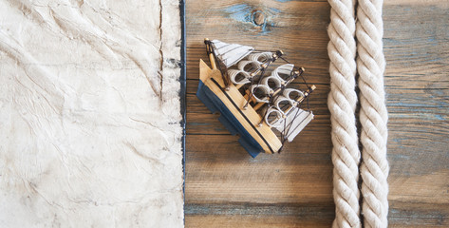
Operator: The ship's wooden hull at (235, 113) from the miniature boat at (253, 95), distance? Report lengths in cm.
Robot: 1.9 centimetres.
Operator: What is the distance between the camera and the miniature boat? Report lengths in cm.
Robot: 30.3 centimetres.
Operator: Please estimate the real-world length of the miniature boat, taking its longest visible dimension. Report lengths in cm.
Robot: 10.0 centimetres.
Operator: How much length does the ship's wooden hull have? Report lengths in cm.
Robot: 8.8 centimetres.
